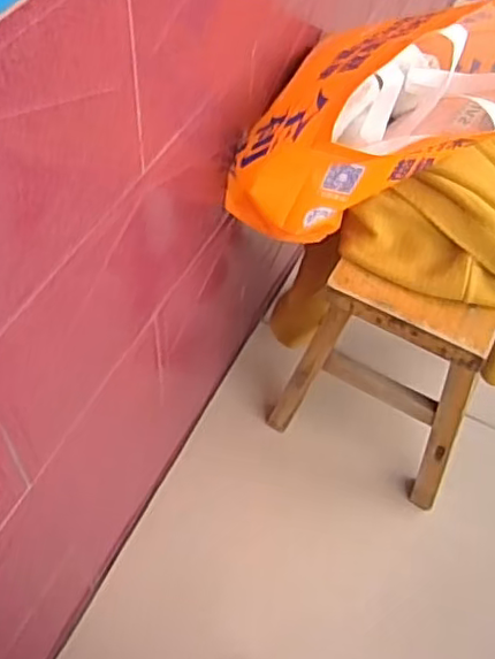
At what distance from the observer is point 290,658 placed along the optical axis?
90.1 centimetres

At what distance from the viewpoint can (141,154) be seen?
53.5cm

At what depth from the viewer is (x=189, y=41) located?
524 millimetres

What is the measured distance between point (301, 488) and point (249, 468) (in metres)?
0.075

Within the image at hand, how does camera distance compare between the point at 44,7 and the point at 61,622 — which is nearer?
the point at 44,7

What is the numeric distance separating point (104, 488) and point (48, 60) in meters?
0.543

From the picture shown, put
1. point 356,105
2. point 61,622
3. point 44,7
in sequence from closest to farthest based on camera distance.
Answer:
point 44,7 < point 356,105 < point 61,622

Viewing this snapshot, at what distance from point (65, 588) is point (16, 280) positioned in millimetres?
500

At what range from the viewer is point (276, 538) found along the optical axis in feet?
3.166

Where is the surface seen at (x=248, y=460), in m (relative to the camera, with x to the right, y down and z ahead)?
(0.001, 0.174, 1.011)

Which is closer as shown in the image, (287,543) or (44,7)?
(44,7)

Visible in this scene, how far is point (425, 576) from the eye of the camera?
3.111 ft

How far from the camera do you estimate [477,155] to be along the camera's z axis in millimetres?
720

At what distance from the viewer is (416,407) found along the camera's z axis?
0.874m

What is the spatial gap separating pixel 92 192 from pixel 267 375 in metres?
0.629

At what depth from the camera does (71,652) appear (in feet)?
2.872

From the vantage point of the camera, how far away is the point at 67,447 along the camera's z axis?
2.138ft

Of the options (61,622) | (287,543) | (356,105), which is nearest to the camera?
(356,105)

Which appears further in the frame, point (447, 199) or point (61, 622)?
point (61, 622)

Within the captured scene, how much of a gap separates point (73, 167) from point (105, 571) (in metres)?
0.617

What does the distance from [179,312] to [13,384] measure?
29.7 cm

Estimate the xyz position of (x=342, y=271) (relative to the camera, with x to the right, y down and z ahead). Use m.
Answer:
(0.099, -0.063, 0.741)

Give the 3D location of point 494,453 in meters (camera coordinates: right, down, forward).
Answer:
(0.335, 0.162, 0.996)
